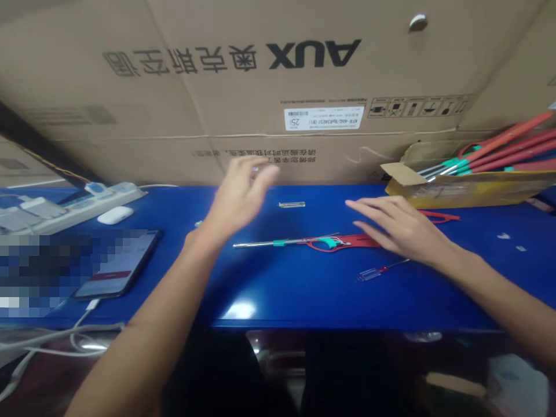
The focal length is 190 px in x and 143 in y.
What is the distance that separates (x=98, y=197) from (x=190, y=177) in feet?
0.679

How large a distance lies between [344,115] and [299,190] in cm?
22.7

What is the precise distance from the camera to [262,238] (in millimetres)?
372

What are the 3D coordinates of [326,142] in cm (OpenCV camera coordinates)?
(10.5, -18.6, 39.0)

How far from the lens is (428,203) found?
36.8 centimetres

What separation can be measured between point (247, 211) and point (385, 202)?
7.18 inches

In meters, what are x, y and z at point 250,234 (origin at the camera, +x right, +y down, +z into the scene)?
(-0.053, 0.069, 0.378)

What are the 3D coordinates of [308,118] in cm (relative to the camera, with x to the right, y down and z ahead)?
(6.0, -22.6, 34.7)

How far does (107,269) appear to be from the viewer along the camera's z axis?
33.7cm

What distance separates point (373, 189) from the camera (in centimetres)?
46.8

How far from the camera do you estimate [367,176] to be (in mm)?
464

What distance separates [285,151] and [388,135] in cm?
21.8

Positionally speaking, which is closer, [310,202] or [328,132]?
[328,132]

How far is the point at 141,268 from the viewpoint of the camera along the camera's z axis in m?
0.339

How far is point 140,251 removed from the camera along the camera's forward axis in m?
0.356

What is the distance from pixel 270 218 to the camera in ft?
1.337

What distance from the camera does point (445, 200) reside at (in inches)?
14.10

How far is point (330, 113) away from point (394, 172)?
196 millimetres

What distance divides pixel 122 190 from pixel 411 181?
0.662 m
